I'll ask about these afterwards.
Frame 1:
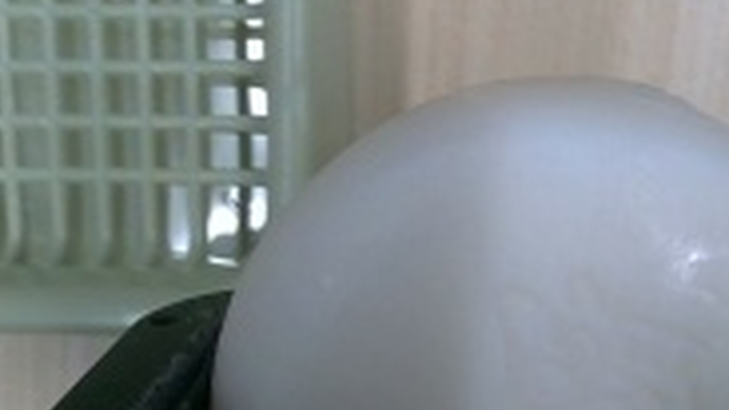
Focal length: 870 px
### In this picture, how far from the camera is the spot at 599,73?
0.168 m

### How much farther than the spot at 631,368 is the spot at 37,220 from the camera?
0.100 m

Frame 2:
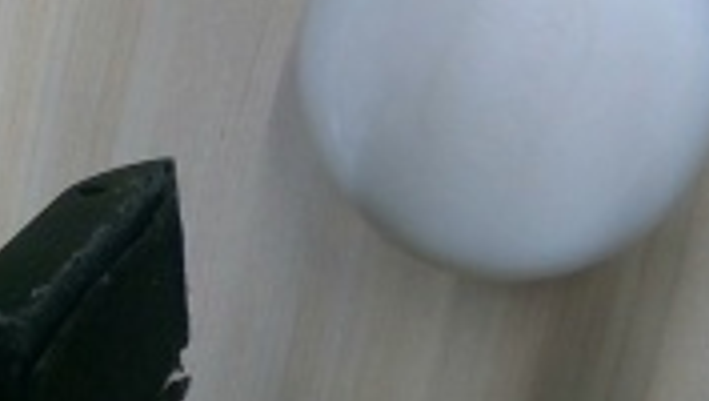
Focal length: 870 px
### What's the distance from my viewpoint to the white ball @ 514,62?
0.120 m

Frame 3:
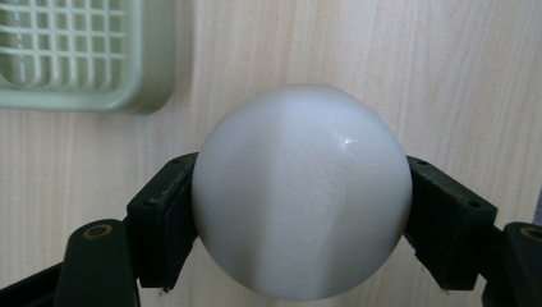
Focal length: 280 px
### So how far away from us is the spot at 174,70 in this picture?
0.148 m

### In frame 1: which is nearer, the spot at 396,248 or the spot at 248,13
the spot at 396,248

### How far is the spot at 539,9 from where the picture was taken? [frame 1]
0.169 m

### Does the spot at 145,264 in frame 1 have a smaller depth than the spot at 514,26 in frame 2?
no

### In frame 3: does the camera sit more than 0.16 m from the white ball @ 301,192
no

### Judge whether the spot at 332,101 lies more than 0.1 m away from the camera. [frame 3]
no

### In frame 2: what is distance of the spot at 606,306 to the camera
0.154 m

